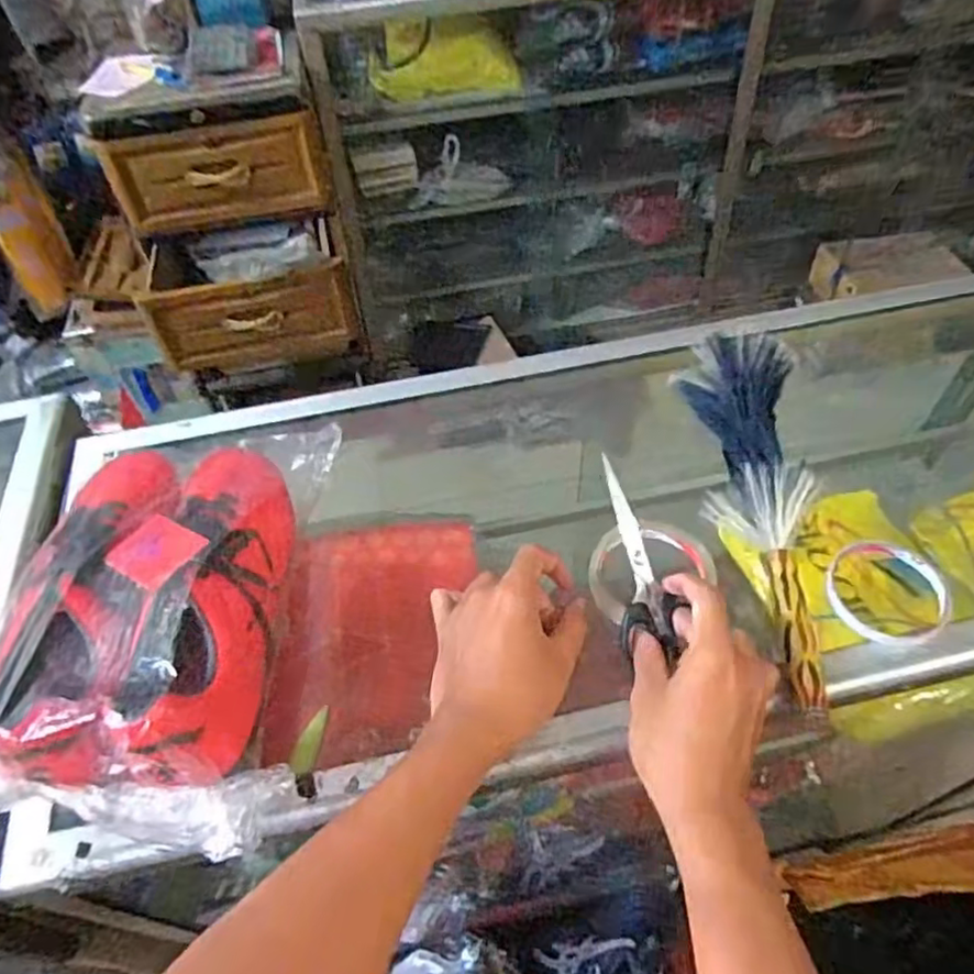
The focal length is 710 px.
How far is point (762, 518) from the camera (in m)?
0.509
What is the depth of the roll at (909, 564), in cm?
51.7
